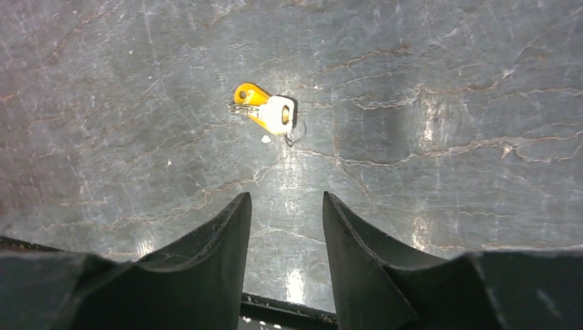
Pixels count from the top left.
[INFO] camera depth of the yellow key seen at [249, 96]: 21.9 cm
[INFO] end effector tip to the pale silvery key seen at [278, 113] distance: 8.5 cm
[INFO] the yellow key seen at [249, 96] L-R distance from jaws: Left by 2.7 cm
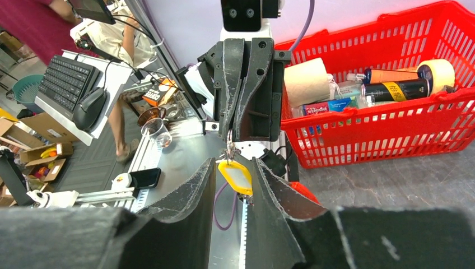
[INFO] camera depth of the yellow tag seen at [236, 176]: 16.0 cm
[INFO] the yellow tag seen at [236, 176] L-R distance from jaws: Right by 0.2 cm
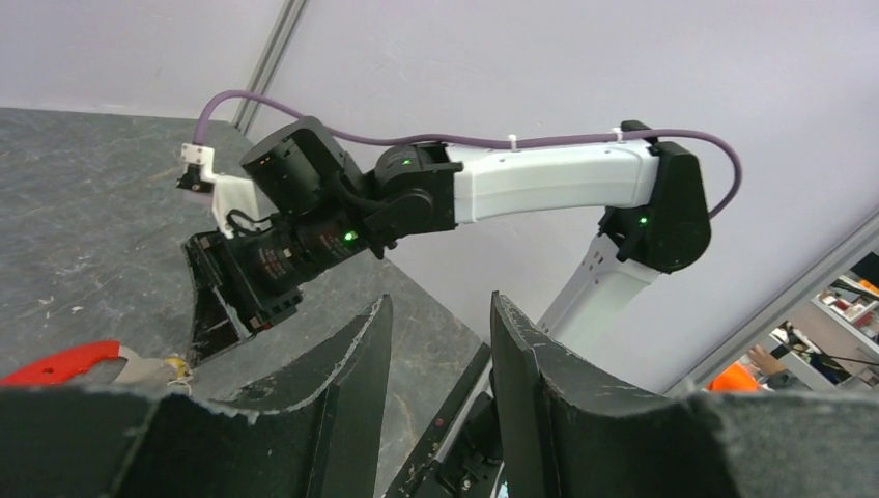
[INFO] camera depth of the red grip seen at [62, 363]: 38.6 cm
[INFO] the red grip seen at [62, 363] L-R distance from jaws: Left by 33.2 cm
